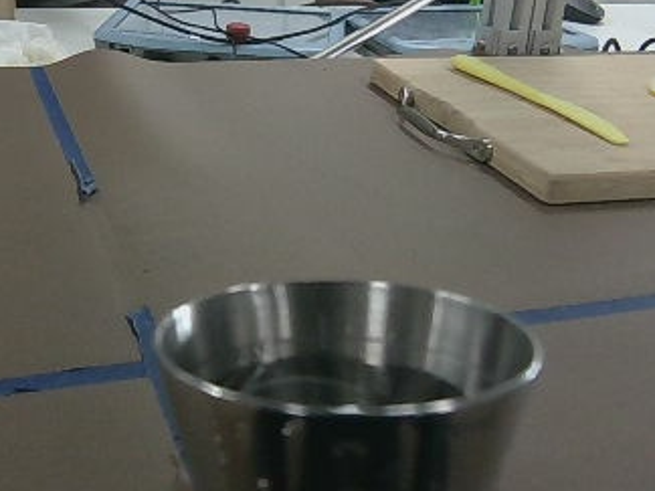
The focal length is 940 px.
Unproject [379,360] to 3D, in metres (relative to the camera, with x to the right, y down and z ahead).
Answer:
(0.008, 0.018, 0.152)

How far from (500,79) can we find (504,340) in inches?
20.73

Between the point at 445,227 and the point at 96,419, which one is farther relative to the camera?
the point at 445,227

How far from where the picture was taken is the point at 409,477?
11.1 centimetres

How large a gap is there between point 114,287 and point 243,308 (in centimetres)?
24.8

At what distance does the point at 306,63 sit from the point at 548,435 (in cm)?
46.9

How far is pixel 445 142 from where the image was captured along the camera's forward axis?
22.43 inches

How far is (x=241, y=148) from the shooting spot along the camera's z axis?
546mm

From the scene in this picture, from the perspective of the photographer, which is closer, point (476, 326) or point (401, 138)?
point (476, 326)

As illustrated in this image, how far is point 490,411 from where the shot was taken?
116 mm

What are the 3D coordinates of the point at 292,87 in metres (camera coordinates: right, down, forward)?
(-0.025, -0.113, 0.666)

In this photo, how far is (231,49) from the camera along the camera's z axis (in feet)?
3.470

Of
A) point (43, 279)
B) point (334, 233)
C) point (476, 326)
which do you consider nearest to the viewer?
point (476, 326)

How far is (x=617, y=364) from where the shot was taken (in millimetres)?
369

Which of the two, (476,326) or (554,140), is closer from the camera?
(476,326)

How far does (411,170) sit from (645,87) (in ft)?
0.776

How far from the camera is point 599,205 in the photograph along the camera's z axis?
0.514m

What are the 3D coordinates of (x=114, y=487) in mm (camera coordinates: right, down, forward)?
(-63, 71, 278)

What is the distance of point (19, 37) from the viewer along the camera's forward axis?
982 mm

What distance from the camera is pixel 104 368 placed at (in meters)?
0.331

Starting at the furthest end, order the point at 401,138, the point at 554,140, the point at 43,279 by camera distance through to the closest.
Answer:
the point at 401,138
the point at 554,140
the point at 43,279

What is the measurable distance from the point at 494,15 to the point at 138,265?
468 millimetres

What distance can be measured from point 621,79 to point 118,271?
0.447 m
